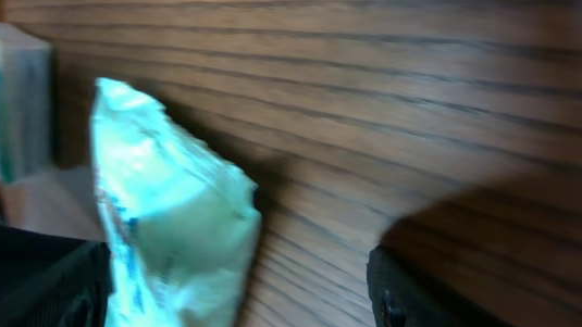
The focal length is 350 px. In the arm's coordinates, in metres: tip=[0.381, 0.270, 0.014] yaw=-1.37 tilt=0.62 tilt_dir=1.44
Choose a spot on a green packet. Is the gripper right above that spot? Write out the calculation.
Green packet: at (180, 214)
Spot straight below the gripper: (287, 226)
Error right in the picture ≈ -0.023 m
Error up in the picture ≈ 0.008 m
Picture right, in the arm's axes = (cos(yaw), sin(yaw)) = (cos(-1.37), sin(-1.37)) = (0.199, -0.980)
Picture up, in the arm's axes = (-sin(yaw), cos(yaw)) = (0.980, 0.199)
Move = error right × picture right + error up × picture up = -0.023 × (0.199, -0.980) + 0.008 × (0.980, 0.199) = (0.003, 0.024) m
New position = tip + move = (0.381, 0.270) + (0.003, 0.024) = (0.384, 0.294) m
Distance to move = √(0.003² + 0.024²) = 0.024 m
Lined up (within 0.02 m)? 0.024 ≥ 0.02, so no
